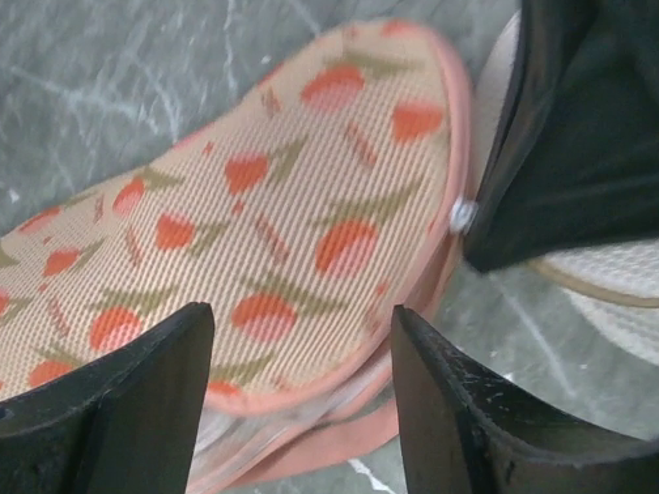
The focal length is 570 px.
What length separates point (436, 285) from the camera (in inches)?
7.94

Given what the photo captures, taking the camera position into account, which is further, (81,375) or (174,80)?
(174,80)

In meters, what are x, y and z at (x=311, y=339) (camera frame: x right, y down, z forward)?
(-0.007, 0.036, 0.222)

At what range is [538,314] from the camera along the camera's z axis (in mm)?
288

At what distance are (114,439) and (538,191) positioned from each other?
13.1cm

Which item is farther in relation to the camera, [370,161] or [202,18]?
[202,18]

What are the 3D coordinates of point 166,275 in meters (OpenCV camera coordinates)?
(-0.073, 0.013, 0.251)

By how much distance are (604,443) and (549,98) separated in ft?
0.295

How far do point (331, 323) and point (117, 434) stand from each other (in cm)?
14.0

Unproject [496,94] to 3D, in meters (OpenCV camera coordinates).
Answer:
(0.081, -0.074, 0.275)

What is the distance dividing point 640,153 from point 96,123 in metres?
0.323

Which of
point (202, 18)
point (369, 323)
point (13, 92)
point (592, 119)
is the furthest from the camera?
point (13, 92)

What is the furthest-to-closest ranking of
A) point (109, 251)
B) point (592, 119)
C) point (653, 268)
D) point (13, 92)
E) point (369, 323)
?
point (13, 92), point (109, 251), point (653, 268), point (369, 323), point (592, 119)

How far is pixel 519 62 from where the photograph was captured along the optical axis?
0.507 feet

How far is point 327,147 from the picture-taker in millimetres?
229

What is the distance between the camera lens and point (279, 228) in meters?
0.233

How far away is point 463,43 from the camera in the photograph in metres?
0.307

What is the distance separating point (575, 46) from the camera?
12.2cm

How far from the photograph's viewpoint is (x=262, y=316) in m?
0.233

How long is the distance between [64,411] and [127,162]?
30.3cm

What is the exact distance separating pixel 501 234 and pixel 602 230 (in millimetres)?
29

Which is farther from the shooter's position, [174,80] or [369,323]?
[174,80]

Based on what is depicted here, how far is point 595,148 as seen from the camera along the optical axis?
0.488ft
